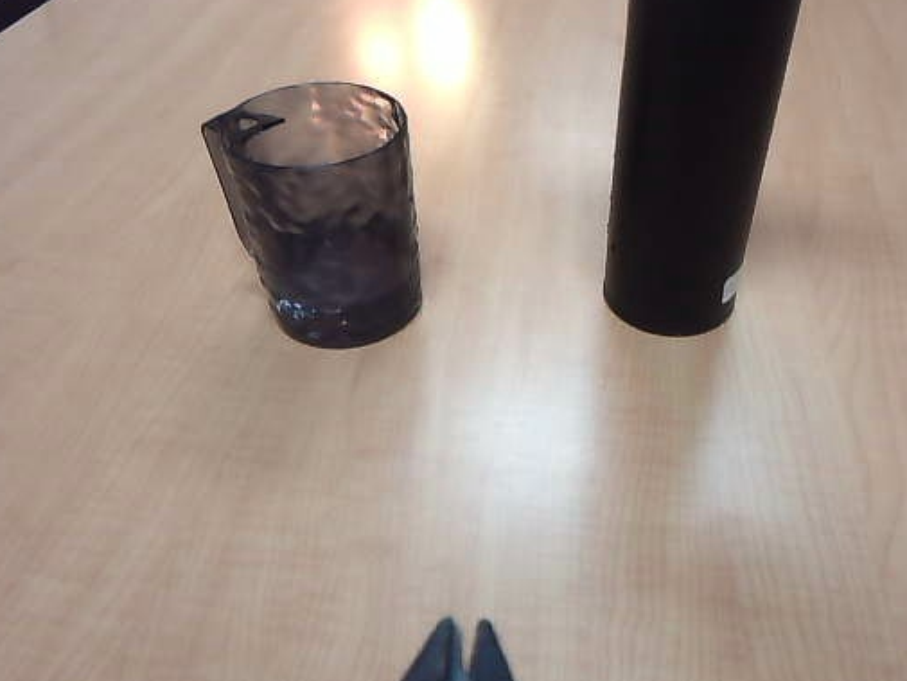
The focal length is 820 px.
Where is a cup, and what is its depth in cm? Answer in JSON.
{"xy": [327, 214], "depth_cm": 32.6}
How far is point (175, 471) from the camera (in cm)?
32.4
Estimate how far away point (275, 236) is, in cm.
33.5
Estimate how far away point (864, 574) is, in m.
0.289
